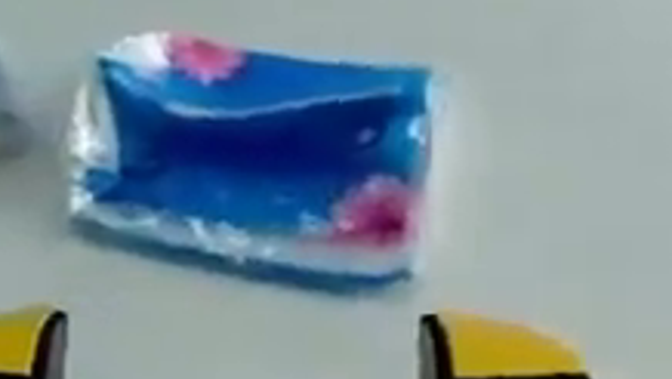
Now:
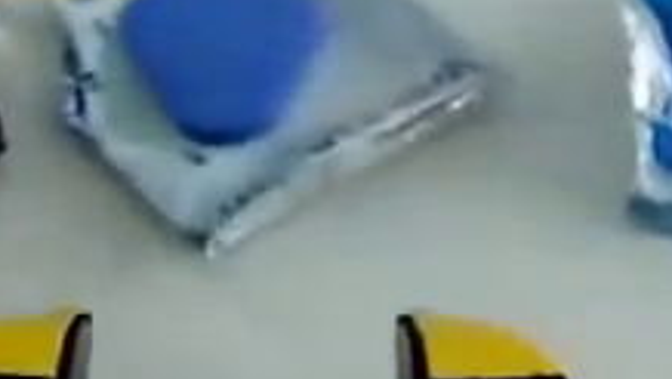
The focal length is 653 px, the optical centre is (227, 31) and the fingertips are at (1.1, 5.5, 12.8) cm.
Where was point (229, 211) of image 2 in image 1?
out of view
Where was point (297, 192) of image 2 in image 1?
out of view
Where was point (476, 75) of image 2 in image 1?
[15, 124]
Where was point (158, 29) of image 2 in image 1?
out of view
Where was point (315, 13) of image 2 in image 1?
out of view
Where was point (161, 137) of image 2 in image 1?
out of view
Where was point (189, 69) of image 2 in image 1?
out of view
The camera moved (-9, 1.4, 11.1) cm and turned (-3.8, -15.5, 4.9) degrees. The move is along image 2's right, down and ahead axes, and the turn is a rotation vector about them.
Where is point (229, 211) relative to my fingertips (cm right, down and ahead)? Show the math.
Match in image 1: out of view, so can't triangulate
Depth by eye ≈ 18.7 cm
Right of the camera ≈ 0.1 cm
Down from the camera ≈ 5.3 cm
From the fingertips = (right, down, depth) - fingertips = (0.1, 5.3, 18.7) - (1.1, 5.5, 12.8) = (-1.0, -0.2, 5.9) cm
Is that point where the fingertips would close? no
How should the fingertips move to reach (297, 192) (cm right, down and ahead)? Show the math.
Match in image 1: out of view, so can't triangulate
Depth by eye ≈ 18.7 cm
Right of the camera = (x - centre x) · depth / focal length = (297 - 227) · 18.7 / 653 = 2.0 cm
Down from the camera = (y - centre y) · depth / focal length = (192 - 31) · 18.7 / 653 = 4.6 cm
From the fingertips = (right, down, depth) - fingertips = (2.0, 4.6, 18.7) - (1.1, 5.5, 12.8) = (0.9, -0.9, 5.9) cm
Is that point where the fingertips would close? no
